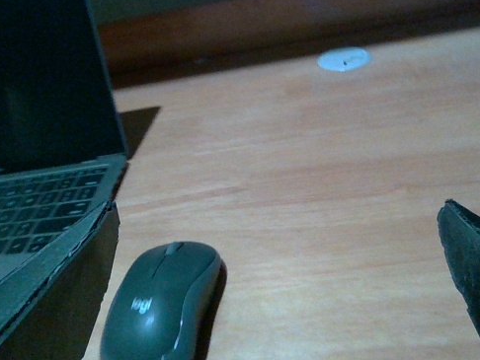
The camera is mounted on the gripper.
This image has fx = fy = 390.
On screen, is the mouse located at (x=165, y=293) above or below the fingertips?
The mouse located at (x=165, y=293) appears below the fingertips in the picture.
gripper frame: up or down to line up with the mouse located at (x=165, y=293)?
It's down in the gripper's frame.
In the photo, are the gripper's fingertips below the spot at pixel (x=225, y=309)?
No.
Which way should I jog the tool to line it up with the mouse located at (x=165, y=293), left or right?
It's left for the mouse located at (x=165, y=293).
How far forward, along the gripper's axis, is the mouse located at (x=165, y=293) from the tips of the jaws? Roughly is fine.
Estimated 6 cm.
